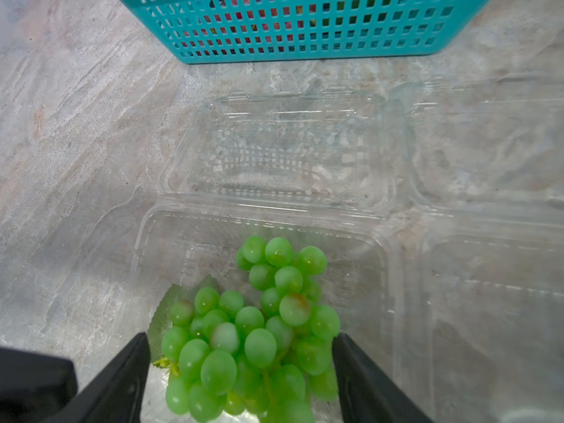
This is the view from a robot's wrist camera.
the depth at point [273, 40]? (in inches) roughly 9.9 in
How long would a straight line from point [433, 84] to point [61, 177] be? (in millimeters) roughly 444 mm
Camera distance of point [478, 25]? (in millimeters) roughly 264 mm
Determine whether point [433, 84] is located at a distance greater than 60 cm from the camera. no
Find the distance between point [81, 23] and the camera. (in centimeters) roughly 39.2 cm
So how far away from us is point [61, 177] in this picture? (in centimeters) roughly 28.0 cm
